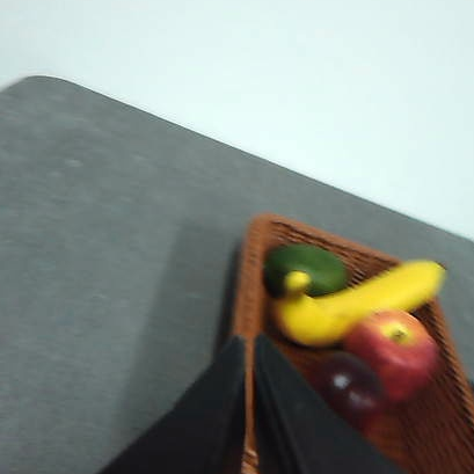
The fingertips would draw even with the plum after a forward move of 19cm.
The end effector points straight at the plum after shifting 6cm to the right and 15cm down.
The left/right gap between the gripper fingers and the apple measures 11cm to the right.
